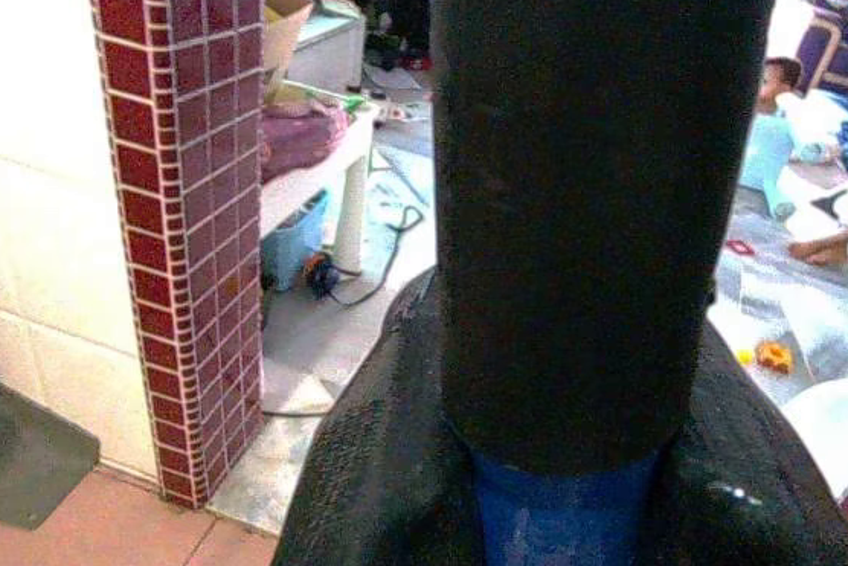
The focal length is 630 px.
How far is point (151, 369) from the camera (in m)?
0.777
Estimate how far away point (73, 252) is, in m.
0.719
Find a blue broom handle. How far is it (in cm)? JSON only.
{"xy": [562, 540], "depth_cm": 6.3}
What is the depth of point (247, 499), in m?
0.947
